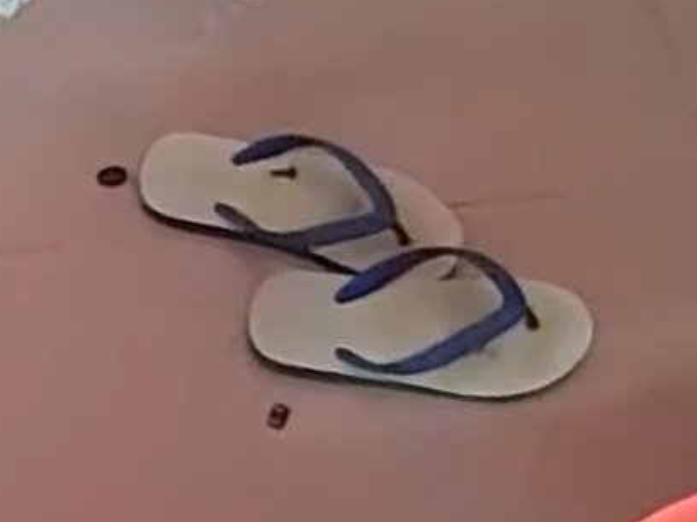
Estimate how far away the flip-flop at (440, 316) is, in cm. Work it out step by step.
Endpoints: (254, 292), (591, 344)
Real size ≈ 24.0 cm
Size in pixels = √((591 - 254)² + (344 - 292)²) = 341 px
Focal length ≈ 1360 px
Distance from the camera = focal length × real size / size in pixels = 1360 × 24.0 / 341 = 95.7 cm
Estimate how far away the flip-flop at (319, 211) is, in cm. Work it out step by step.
Endpoints: (141, 158), (463, 243)
Real size ≈ 24.6 cm
Size in pixels = √((463 - 141)² + (243 - 158)²) = 333 px
Distance from the camera = focal length × real size / size in pixels = 1360 × 24.6 / 333 = 100.5 cm
